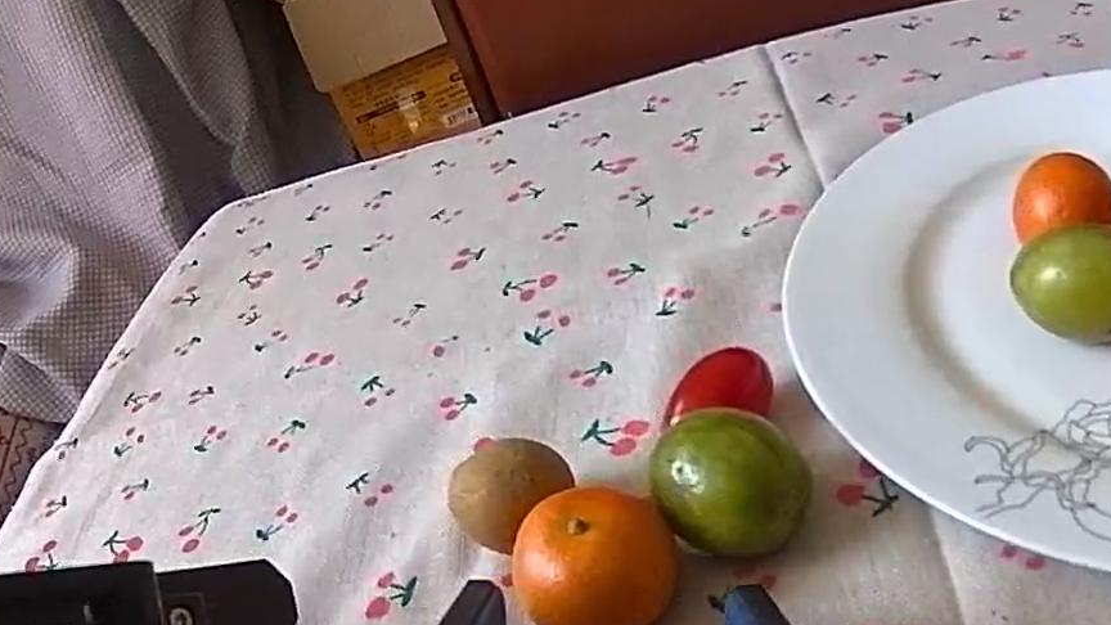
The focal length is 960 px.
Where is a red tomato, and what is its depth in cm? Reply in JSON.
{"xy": [720, 382], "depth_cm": 21.3}
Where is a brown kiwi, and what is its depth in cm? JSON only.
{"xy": [511, 490], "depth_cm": 20.0}
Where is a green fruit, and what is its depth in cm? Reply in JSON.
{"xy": [729, 482], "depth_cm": 18.0}
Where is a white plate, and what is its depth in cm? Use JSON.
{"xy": [891, 363], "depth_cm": 20.7}
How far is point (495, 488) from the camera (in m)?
0.200
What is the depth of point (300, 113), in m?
0.646
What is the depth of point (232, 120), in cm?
56.2
